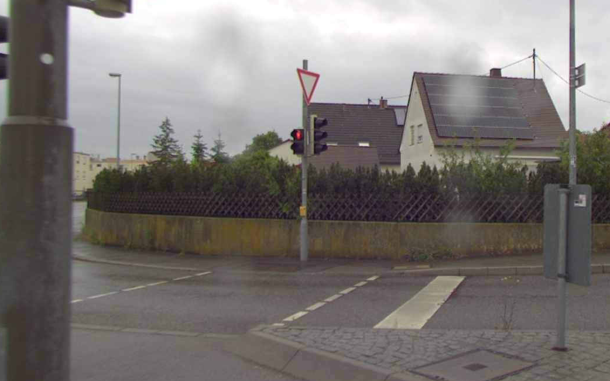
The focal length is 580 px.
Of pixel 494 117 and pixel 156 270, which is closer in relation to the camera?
pixel 156 270

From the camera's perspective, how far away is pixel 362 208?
12.8m

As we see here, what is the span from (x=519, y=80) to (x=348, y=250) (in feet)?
97.8

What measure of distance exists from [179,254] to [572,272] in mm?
9260

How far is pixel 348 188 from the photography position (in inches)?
517

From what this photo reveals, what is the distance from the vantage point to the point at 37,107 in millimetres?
2436

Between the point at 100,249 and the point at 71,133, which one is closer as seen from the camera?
the point at 71,133

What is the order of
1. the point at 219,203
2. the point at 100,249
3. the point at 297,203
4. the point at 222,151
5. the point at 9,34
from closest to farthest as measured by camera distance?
the point at 9,34 → the point at 297,203 → the point at 219,203 → the point at 100,249 → the point at 222,151

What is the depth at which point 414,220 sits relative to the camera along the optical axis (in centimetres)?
1233

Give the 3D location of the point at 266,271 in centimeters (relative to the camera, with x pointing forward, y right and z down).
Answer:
(1147, -73, 150)

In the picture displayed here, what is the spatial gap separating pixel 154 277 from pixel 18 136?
29.4 ft

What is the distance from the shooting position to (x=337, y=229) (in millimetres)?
12970

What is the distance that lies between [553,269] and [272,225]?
252 inches

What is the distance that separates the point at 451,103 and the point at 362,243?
2523 centimetres

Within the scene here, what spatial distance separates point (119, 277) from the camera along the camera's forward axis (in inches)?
446

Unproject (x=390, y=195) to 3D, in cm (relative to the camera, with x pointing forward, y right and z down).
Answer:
(1256, 188, 11)

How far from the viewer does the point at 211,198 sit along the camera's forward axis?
14582mm

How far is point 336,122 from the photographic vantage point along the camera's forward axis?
5651 cm

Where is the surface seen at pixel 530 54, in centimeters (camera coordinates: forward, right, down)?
(3830, 1552, -900)

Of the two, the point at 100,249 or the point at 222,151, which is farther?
the point at 222,151

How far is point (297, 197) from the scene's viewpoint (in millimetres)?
13520

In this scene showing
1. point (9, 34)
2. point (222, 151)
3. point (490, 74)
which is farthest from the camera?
point (222, 151)

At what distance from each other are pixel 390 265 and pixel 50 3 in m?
9.49
